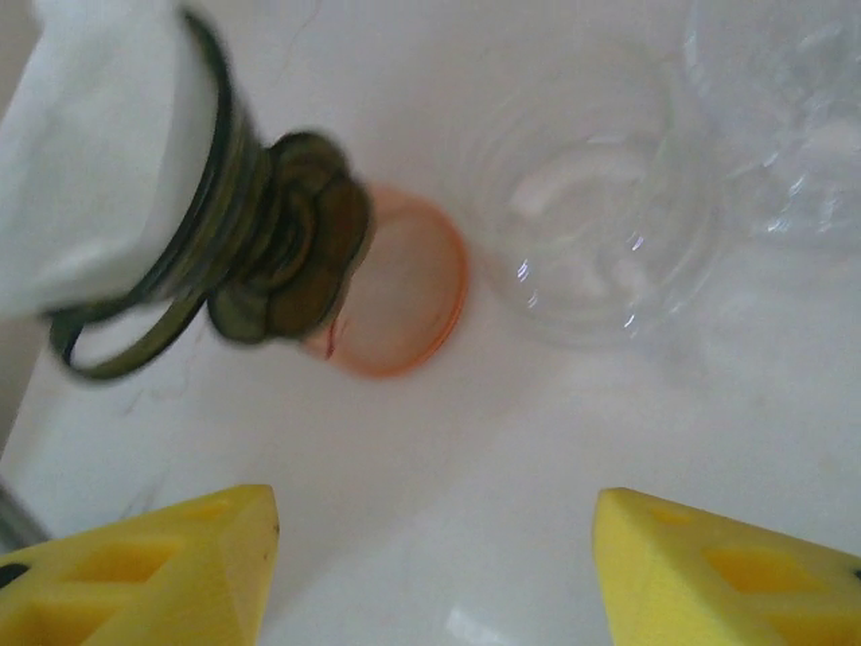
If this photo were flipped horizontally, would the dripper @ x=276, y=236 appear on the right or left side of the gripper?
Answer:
Right.
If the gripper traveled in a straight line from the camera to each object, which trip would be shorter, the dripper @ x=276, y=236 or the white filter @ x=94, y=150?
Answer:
The white filter.
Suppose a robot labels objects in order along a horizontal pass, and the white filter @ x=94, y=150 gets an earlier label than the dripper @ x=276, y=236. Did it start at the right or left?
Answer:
Left.
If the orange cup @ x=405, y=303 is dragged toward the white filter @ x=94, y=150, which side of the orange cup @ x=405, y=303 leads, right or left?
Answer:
Left.
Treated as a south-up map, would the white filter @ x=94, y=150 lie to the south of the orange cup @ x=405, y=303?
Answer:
Yes.
